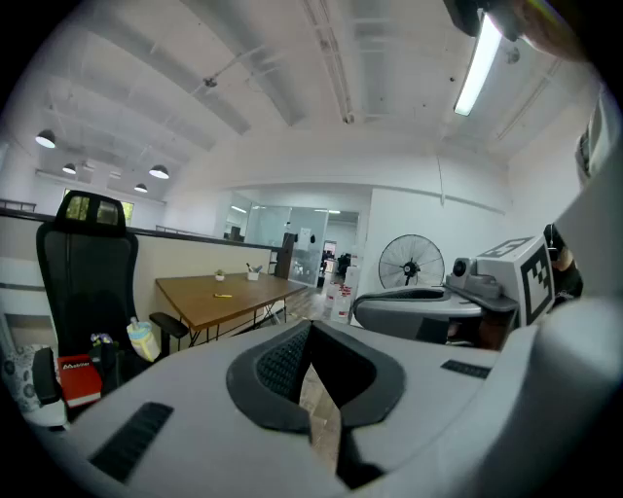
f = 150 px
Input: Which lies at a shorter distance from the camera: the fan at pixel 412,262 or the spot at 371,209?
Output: The fan at pixel 412,262.
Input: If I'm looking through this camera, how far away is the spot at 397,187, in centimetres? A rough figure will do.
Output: 182 cm.
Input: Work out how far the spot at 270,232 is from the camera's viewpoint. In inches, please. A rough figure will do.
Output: 188 in.
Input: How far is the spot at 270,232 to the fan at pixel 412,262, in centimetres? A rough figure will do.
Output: 420 cm.
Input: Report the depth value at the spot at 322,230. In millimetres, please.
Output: 4255 mm.
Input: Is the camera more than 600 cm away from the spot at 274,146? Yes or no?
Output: No.
